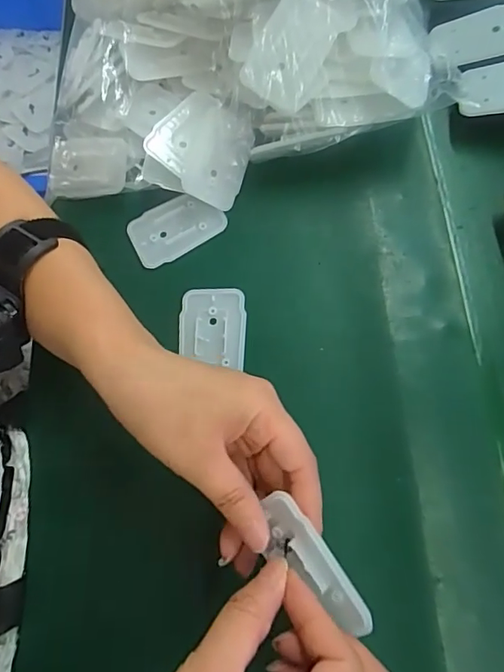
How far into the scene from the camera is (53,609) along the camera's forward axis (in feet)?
0.99

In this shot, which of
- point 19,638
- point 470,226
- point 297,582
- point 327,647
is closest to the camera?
point 327,647

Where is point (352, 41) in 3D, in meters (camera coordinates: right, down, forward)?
(0.066, -0.194, 0.302)

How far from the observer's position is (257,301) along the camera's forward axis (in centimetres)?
34.0

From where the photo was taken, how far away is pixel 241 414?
0.24 m

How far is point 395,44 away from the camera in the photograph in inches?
11.60

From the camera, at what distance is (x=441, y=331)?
0.32 meters

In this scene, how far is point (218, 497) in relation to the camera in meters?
0.25

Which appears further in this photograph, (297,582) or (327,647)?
(297,582)

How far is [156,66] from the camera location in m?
0.34

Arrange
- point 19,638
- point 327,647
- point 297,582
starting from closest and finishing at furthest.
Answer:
point 327,647, point 297,582, point 19,638

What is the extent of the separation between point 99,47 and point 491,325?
0.34 m

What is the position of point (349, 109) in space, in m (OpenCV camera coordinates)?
(0.066, -0.153, 0.315)

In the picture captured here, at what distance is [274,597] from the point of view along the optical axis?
0.24 metres

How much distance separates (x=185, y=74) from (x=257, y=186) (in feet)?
0.33

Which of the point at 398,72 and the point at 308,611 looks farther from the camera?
the point at 398,72

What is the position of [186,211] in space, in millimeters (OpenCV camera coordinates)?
(-49, -94, 358)

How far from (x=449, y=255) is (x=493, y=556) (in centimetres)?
18.2

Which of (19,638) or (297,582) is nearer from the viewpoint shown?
(297,582)

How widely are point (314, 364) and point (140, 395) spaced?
0.13 meters

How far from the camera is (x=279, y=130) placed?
1.081 ft

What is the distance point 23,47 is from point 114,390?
67.4 centimetres

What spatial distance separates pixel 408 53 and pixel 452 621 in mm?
334
